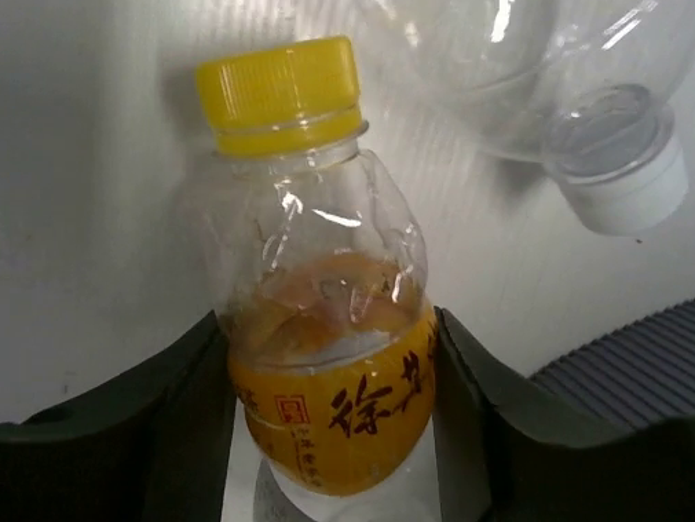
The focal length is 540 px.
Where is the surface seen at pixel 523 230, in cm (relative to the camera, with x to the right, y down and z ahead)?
(5.9, -1.0, 17.7)

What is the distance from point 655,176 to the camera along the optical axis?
0.126 metres

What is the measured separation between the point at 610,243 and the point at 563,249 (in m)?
0.021

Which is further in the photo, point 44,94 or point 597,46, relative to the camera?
point 597,46

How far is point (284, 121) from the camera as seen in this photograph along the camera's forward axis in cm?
10.3

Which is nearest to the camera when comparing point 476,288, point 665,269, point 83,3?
point 83,3

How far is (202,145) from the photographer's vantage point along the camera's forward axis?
0.133 metres

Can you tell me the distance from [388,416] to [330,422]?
12 millimetres

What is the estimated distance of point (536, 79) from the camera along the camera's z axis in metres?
0.155

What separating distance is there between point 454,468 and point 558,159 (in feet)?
0.260

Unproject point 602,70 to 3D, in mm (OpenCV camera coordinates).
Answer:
(79, -59, 163)

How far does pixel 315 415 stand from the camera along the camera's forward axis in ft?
0.351

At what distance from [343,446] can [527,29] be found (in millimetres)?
120

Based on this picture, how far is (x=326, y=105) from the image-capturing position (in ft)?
0.342

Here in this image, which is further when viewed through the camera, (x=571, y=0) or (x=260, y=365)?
(x=571, y=0)

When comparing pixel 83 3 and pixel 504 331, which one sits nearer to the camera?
pixel 83 3

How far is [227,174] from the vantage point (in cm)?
12.6

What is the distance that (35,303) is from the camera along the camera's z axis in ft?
0.443

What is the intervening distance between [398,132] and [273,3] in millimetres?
46

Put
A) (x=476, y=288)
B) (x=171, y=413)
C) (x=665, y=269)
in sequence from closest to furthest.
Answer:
1. (x=171, y=413)
2. (x=476, y=288)
3. (x=665, y=269)

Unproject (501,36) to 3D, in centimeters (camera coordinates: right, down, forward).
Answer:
(4.2, -6.1, 14.4)

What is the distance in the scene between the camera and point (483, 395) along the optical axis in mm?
86

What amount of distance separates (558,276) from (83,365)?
0.155 m
